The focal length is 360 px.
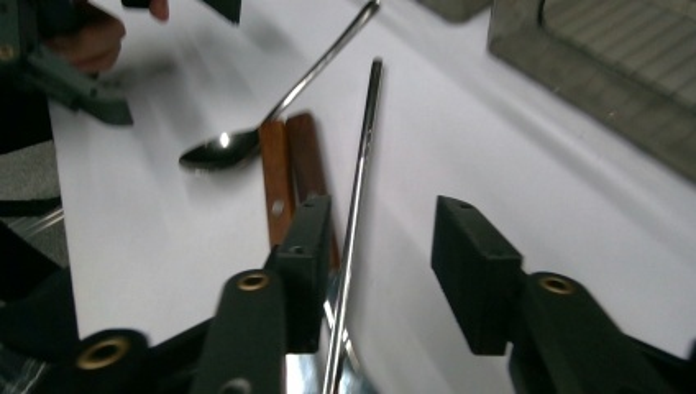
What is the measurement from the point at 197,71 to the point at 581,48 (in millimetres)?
246

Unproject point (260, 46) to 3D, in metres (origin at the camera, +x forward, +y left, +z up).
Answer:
(0.267, 0.066, 0.113)

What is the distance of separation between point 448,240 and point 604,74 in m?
0.127

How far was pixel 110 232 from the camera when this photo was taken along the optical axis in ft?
0.669

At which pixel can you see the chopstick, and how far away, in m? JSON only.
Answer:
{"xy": [358, 176], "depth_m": 0.187}

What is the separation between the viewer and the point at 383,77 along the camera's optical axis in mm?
222

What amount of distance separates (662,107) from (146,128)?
285 mm

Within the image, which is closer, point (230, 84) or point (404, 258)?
point (404, 258)

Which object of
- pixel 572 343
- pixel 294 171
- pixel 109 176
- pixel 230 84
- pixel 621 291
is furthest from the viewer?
pixel 230 84

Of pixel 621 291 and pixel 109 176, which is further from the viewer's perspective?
pixel 109 176

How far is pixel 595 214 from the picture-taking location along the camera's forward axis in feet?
0.499

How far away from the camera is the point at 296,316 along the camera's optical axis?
0.240 feet

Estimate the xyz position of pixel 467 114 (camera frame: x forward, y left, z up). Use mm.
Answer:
(194, -65, 45)

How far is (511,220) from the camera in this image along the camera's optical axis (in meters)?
0.158

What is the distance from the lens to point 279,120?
0.672 feet

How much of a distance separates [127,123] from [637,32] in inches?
8.89

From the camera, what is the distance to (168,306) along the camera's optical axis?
0.565 feet

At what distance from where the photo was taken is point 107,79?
0.946 feet
